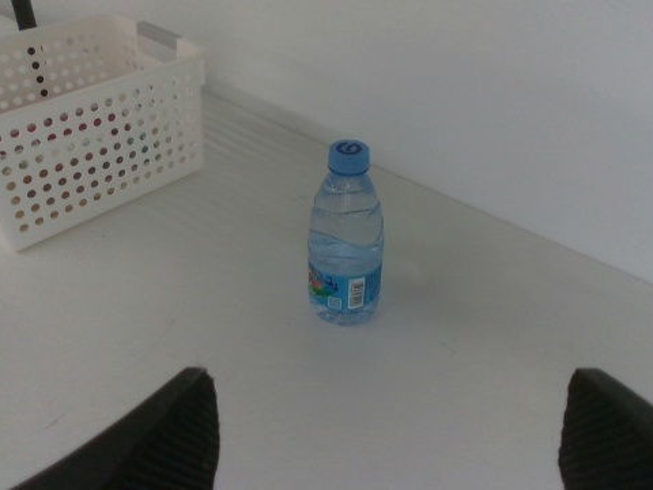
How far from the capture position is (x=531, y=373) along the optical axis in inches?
19.58

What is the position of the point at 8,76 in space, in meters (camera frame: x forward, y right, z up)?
(0.696, -0.349, 0.185)

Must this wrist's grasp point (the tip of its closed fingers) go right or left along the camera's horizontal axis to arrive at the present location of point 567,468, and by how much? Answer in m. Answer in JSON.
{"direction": "right", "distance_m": 0.033}

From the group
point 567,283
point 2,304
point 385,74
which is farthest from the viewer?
point 385,74

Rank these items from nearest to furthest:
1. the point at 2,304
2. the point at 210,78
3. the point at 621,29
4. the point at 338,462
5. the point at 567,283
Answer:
the point at 338,462
the point at 621,29
the point at 2,304
the point at 567,283
the point at 210,78

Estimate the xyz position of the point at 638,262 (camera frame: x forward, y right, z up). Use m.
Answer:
(0.596, 0.308, -0.017)

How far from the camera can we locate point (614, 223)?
593 millimetres

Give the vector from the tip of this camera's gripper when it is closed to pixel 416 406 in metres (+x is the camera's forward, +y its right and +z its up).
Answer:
(0.350, 0.057, -0.091)

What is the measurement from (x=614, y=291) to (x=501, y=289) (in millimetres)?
110

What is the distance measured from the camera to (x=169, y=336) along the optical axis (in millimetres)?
522

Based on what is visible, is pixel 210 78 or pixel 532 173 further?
pixel 210 78

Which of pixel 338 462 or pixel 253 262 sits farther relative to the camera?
pixel 253 262

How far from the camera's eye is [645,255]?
587 millimetres

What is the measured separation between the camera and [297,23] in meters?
0.742

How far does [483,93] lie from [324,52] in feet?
0.698

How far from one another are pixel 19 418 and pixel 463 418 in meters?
0.322

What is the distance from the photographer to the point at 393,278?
1.953 ft

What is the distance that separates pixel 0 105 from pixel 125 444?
0.723 metres

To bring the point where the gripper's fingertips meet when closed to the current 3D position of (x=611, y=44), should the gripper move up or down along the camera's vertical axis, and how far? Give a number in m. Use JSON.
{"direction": "up", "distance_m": 0.203}

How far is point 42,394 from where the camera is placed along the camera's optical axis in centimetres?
46.9

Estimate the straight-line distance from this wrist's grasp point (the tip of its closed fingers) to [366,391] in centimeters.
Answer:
37.0

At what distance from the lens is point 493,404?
470 millimetres

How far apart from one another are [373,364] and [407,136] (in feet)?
1.029

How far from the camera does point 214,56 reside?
87.9cm

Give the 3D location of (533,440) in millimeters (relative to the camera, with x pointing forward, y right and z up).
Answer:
(444, 152, -143)

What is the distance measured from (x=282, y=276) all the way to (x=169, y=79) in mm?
241

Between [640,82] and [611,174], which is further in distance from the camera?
[611,174]
